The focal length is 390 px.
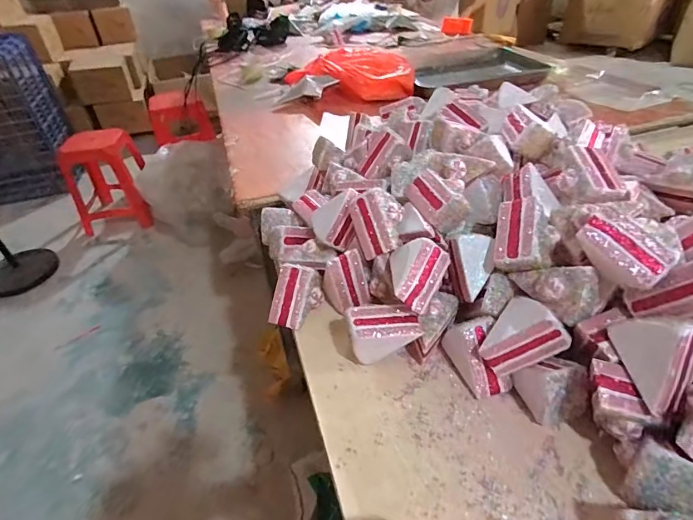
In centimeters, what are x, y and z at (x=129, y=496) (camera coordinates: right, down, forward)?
(-57.4, 62.6, 102.2)

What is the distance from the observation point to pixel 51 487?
106.2 centimetres

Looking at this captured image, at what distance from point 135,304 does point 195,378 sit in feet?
1.467

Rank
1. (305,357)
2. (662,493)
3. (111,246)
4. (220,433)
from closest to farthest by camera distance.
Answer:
(662,493)
(305,357)
(220,433)
(111,246)

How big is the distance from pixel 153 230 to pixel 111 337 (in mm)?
662

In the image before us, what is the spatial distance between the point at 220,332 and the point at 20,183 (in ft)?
5.501

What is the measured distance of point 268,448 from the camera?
1.101 meters

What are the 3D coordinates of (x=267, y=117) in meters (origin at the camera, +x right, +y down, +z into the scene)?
(-0.226, -0.406, 1.110)

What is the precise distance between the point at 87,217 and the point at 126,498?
143.9 centimetres

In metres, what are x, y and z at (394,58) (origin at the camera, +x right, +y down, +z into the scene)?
(0.154, -0.649, 1.267)

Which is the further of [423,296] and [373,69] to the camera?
[373,69]

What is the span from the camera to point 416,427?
0.439 m

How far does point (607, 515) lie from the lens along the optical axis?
1.204 ft

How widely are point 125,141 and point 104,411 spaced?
1397 millimetres

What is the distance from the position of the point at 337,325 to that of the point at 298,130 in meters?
0.671

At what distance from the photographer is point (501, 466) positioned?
0.410m

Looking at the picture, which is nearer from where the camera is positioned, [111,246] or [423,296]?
[423,296]

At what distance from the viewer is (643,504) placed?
0.365 metres

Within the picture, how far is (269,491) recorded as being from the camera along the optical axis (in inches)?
40.90

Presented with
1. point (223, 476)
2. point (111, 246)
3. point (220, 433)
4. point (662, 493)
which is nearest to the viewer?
point (662, 493)

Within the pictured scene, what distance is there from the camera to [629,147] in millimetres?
693

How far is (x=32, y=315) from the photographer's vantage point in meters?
1.529

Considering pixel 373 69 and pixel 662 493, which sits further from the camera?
pixel 373 69
